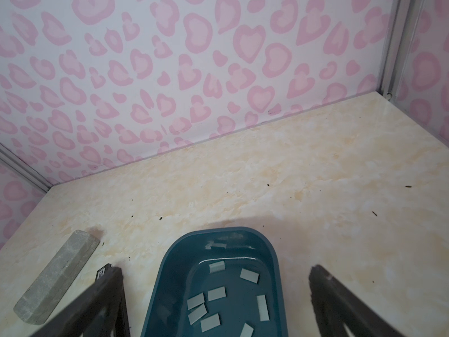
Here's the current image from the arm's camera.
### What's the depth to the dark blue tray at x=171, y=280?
It's 27.6cm away.

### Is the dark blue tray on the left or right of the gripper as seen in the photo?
Going by the photo, left.

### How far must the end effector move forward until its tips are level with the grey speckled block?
18.6cm.

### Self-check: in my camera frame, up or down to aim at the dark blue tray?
In the picture, down.

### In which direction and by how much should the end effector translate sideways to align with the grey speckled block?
My estimate is 30.5cm left.

